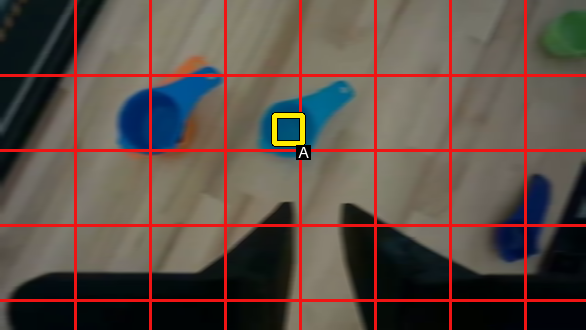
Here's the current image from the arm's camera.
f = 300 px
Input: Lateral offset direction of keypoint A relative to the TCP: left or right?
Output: Left.
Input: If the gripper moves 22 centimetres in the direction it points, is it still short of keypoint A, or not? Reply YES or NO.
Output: YES.
